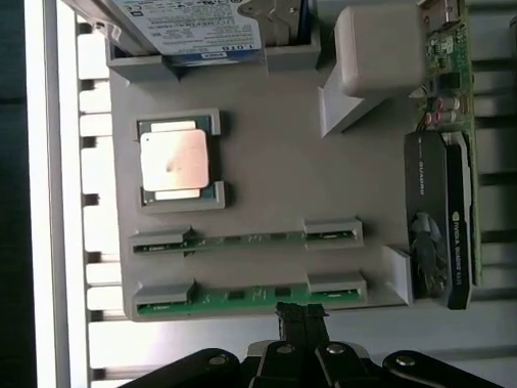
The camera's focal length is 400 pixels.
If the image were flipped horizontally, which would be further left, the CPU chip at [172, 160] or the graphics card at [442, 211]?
the graphics card

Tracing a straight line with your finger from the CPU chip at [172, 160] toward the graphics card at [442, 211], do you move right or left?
right

